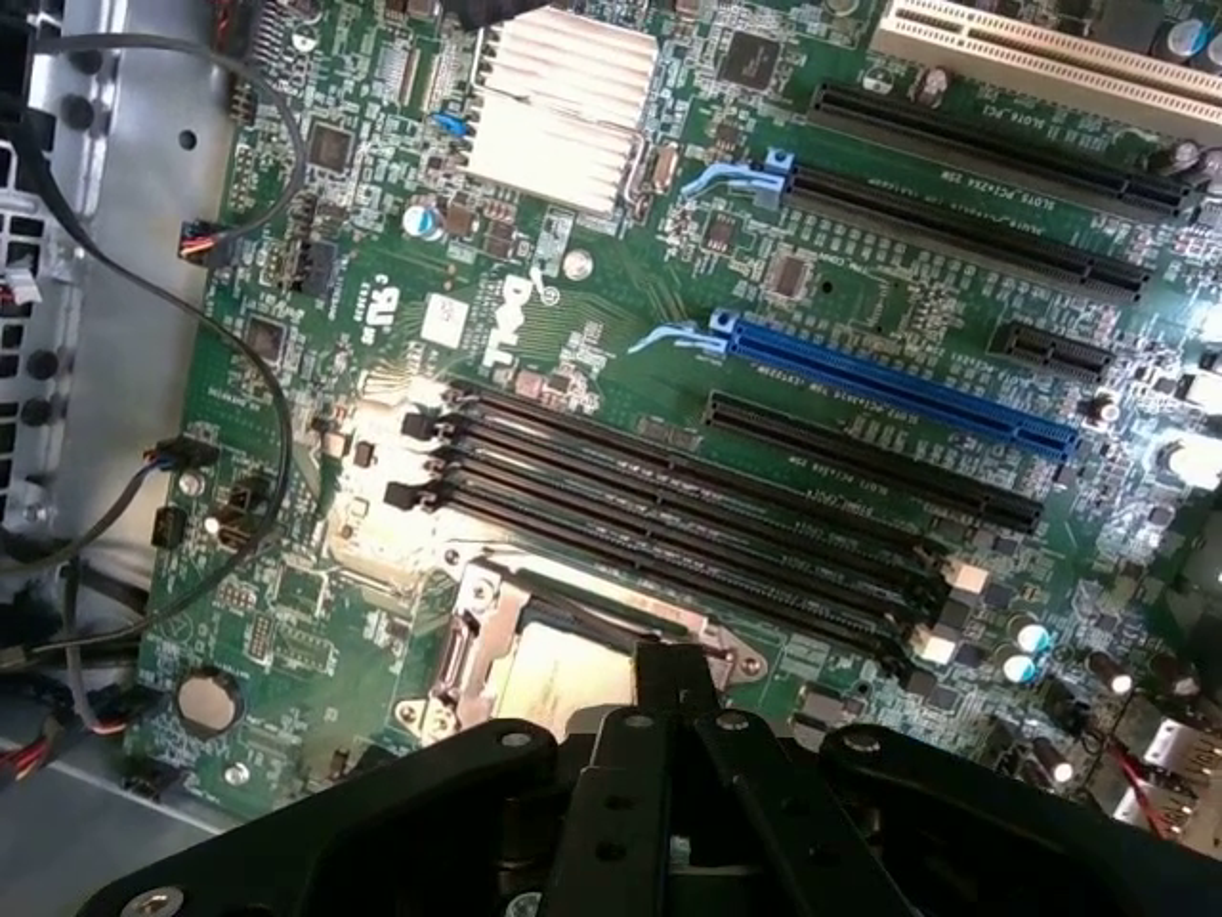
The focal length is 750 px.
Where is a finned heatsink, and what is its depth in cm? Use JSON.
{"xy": [554, 127], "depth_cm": 19.2}
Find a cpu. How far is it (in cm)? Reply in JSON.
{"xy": [554, 679], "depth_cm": 22.0}
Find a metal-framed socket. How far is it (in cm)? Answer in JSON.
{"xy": [478, 650], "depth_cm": 22.3}
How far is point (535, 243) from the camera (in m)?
0.21
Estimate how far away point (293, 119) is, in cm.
20.9
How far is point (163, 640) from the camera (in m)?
0.25
